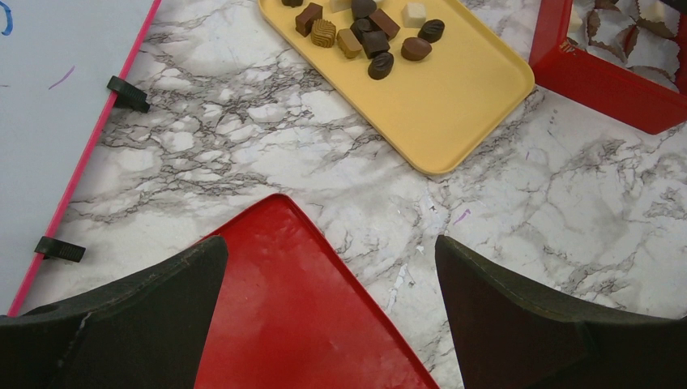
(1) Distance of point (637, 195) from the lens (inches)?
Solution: 16.8 inches
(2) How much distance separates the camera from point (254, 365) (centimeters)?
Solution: 29.9 centimeters
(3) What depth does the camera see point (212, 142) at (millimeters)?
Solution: 354 millimeters
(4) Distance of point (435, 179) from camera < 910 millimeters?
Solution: yes
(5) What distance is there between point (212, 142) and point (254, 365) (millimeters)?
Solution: 215 millimeters
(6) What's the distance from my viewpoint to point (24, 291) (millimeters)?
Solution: 267 millimeters
